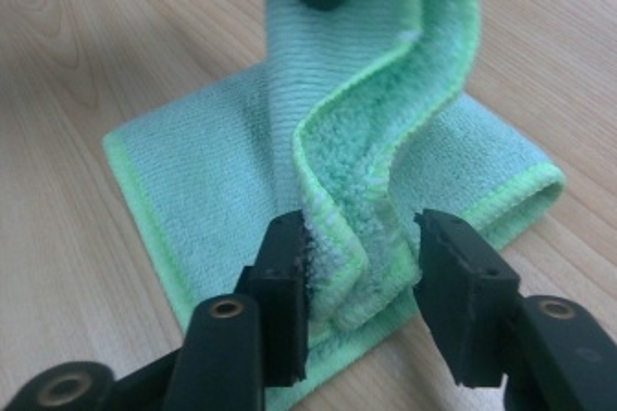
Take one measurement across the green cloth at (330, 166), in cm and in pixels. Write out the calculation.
Actual size ≈ 11.5 cm
Endpoints: (167, 294), (472, 56)
Size in pixels = √((472 - 167)² + (294 - 56)²) = 387 px
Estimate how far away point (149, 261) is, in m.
0.147
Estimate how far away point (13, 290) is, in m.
0.150
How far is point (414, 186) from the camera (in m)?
0.115
